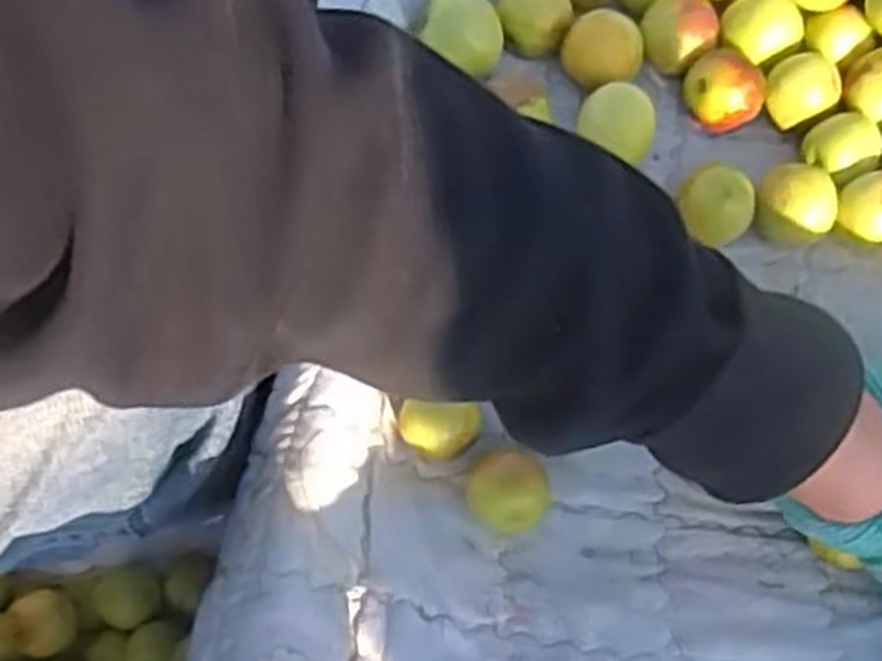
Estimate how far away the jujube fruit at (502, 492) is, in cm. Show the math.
Endpoints: (507, 447), (507, 536)
Real span: about 3.5 cm
Span in pixels = 536 - 447 = 89 px
Focal length: about 1090 px
Distance = focal length * real span / span in pixels = 1090 * 3.5 / 89 = 42.9 cm
